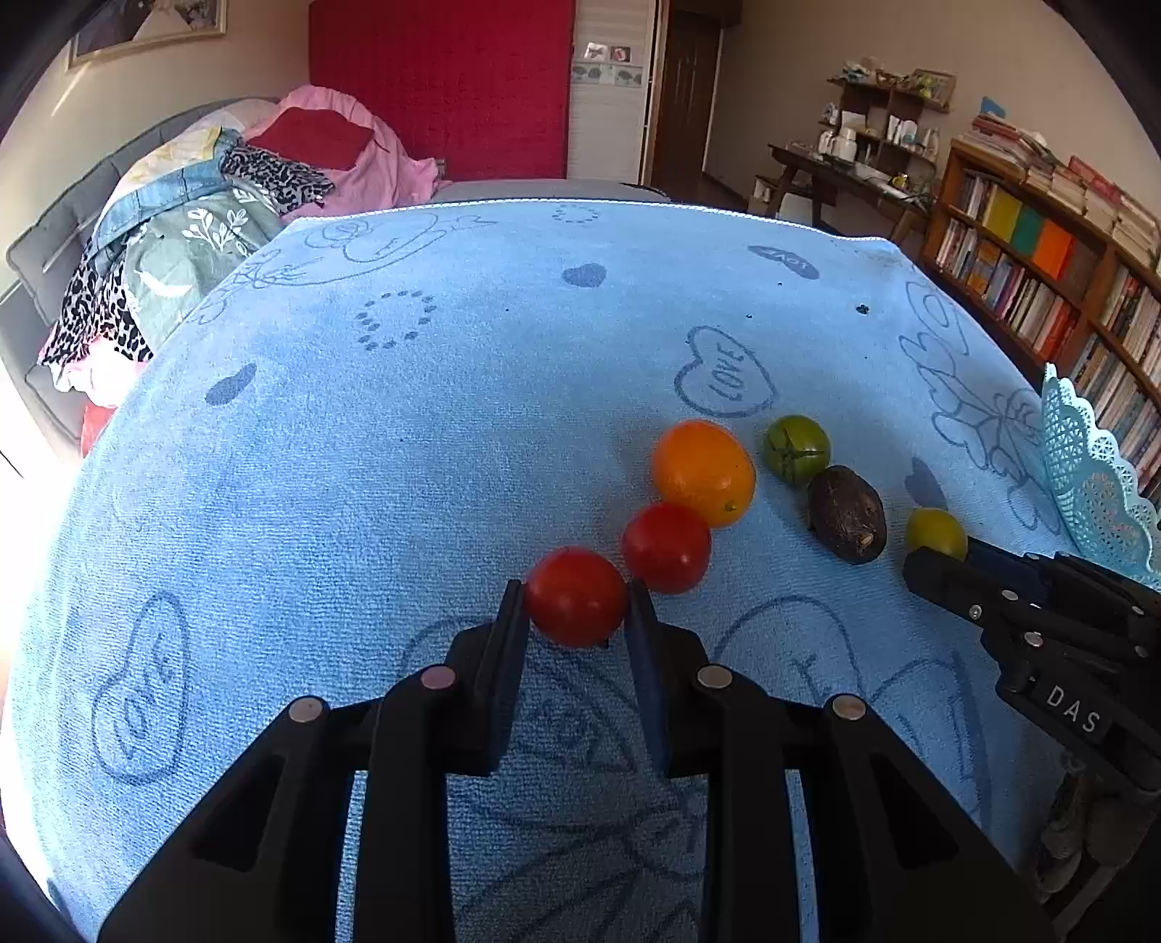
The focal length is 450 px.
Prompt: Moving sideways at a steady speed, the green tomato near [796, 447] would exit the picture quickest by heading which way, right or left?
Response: right

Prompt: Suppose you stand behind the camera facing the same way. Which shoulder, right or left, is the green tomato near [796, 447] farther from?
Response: left

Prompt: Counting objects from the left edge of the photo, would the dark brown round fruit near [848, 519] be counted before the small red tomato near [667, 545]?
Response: no

